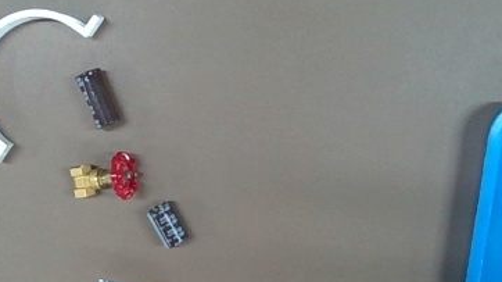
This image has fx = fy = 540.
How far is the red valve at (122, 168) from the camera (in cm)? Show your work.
True span ≈ 5.1 cm
Endpoints: (121, 151), (126, 198)
Span in the image = √((126 − 121)² + (198 − 151)²) = 47 px
Distance from the camera = focal length × true span / span in the image = 540 × 5.1 / 47 = 58.6 cm
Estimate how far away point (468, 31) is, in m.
0.57
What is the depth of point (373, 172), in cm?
59.7
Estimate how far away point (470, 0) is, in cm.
56.1
